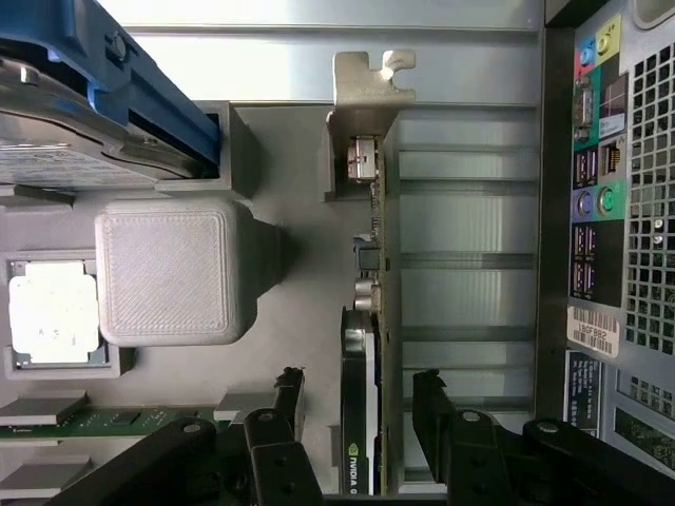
**Give an estimate of the distance between the memory stick seen at (84, 421) and the gpu seen at (362, 316). Reply in plain English.**
Close to 157 millimeters.

**I want to know how far the silvery end bracket seen at (368, 97) is from the camera. Reply in plain English.**
It's roughly 97 millimeters from the lens.

**how far away is the surface at (650, 366) from the camera in this shot
Reply in plain English.**
It's roughly 156 millimeters from the lens.

**Could you estimate how far the memory stick seen at (84, 421) is from the camera? Reply in plain English.**
Looks like 204 millimeters.

**I want to know how far the silvery end bracket seen at (368, 97) is from the surface at (602, 17). Reply in plain English.**
Somewhere around 157 millimeters.

**How far into the scene is the gpu seen at (362, 316), counting from the camera? Reply in plain English.**
Roughly 150 millimeters.

**Distance from camera: which is greater, the surface at (304, 484) or the surface at (359, 143)? Reply in plain English.**
That's the surface at (359, 143).

